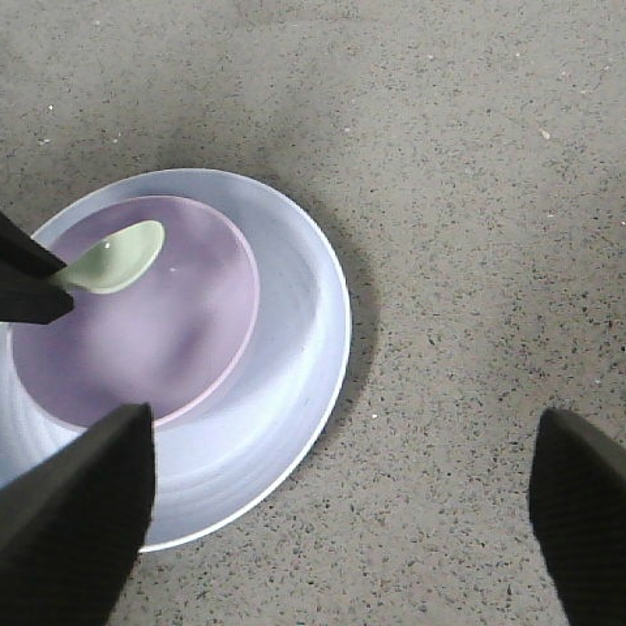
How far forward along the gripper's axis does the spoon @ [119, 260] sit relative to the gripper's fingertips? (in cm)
Close to 19.7 cm.
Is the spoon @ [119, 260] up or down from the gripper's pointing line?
Go down.
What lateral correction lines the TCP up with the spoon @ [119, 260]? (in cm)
Approximately 11.0 cm to the left.
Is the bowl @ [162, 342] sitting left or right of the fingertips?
It's left for the bowl @ [162, 342].
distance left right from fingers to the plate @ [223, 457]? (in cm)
My estimate is 6.6 cm to the left.
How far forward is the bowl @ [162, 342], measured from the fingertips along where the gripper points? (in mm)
Something like 245 mm.
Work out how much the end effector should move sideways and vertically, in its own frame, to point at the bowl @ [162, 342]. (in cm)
Go 10.9 cm to the left and 9.3 cm down.
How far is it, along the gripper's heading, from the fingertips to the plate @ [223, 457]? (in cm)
Roughly 18.9 cm.
